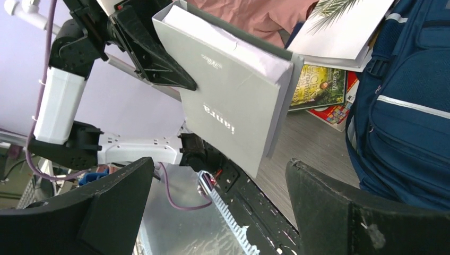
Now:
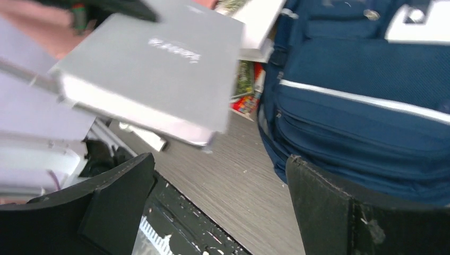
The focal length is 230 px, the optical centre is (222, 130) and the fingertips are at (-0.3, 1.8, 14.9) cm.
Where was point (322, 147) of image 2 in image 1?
[421, 172]
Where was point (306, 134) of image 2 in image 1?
[404, 156]
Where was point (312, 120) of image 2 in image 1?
[411, 143]
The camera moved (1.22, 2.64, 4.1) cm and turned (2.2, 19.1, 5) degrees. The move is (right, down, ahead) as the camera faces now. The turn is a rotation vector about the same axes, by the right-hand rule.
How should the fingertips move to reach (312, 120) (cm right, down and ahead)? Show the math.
Same point in image 1: (411, 143)
Lens distortion: small
With the camera's turn undone = (411, 143) rotated by (-2.2, -19.1, -5) degrees = (308, 138)
Parallax in y = 138 - 120 = 18 px
Pixels from centre = 138 - 130 = 8 px
Depth = (focal length * move down - pixels from centre * move ahead) / parallax = (230 * 2.64 - 8 * 4.1) / 18 = (607.2 - 32.8) / 18 = 574.4 / 18 = 31.9 cm
Right of the camera = (x - centre x) * depth / focal length = (312 - 222) * 31.9 / 230 = 12.5 cm
Down from the camera = (y - centre y) * depth / focal length = (120 - 130) * 31.9 / 230 = -1.4 cm
Offset = (right, down, depth) - fingertips = (12.5, -1.4, 31.9) - (-0.3, 1.8, 14.9) = (12.8, -3.2, 17.0) cm
Is that point where the fingertips would close? no
